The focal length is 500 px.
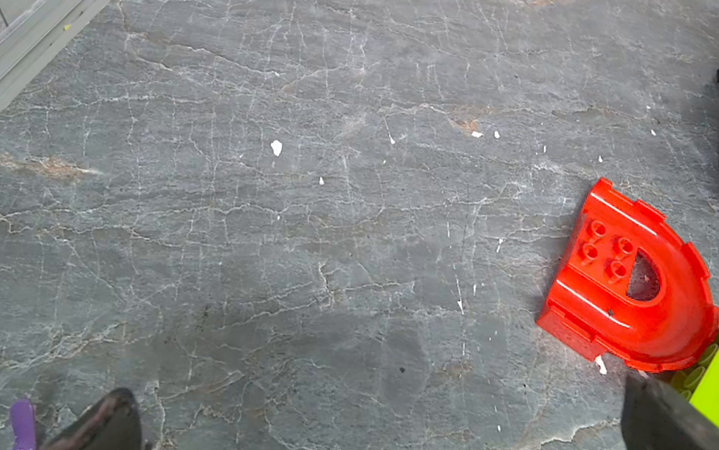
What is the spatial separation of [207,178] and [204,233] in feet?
0.106

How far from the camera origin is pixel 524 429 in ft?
0.789

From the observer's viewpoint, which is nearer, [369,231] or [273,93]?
[369,231]

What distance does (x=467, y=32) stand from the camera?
36.8 cm

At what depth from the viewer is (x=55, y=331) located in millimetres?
236

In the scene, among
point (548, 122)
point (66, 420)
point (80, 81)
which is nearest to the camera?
point (66, 420)

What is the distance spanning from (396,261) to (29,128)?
0.699 ft

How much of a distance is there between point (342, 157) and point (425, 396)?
0.131 meters

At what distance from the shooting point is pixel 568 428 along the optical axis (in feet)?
0.798

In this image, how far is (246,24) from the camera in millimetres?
341

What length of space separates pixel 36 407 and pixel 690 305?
311 millimetres

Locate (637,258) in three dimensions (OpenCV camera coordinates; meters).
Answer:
(0.161, 0.016, 0.283)

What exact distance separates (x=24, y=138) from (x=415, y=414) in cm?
24.4

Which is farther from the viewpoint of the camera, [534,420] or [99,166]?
[99,166]

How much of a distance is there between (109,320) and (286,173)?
10.8 cm

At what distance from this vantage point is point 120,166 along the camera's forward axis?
27.7cm

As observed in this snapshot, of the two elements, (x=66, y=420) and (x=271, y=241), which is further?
(x=271, y=241)

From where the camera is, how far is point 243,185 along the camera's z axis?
28.1cm

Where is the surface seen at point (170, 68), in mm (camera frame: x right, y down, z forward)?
(-119, -95, 313)

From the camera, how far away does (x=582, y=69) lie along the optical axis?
36.5cm

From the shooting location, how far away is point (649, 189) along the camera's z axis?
317 millimetres

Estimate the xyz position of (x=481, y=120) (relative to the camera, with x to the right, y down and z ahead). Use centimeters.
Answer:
(8.4, -6.8, 32.6)

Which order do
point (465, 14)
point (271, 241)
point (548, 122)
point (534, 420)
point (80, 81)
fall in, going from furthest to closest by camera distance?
1. point (465, 14)
2. point (548, 122)
3. point (80, 81)
4. point (271, 241)
5. point (534, 420)
